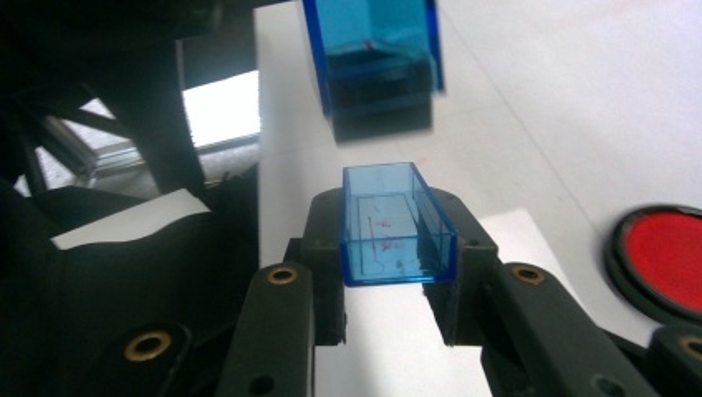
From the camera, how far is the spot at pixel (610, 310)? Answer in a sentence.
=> It's about 18.0 centimetres away.
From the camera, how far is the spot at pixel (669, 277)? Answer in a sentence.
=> It's about 17.4 centimetres away.
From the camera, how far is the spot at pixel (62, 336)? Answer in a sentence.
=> It's about 20.3 centimetres away.
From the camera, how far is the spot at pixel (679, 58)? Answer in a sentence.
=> It's about 28.0 centimetres away.
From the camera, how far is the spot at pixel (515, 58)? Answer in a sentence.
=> It's about 30.9 centimetres away.
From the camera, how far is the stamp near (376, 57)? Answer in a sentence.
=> It's about 9.9 centimetres away.
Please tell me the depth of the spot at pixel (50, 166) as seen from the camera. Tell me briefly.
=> About 131.9 centimetres from the camera.
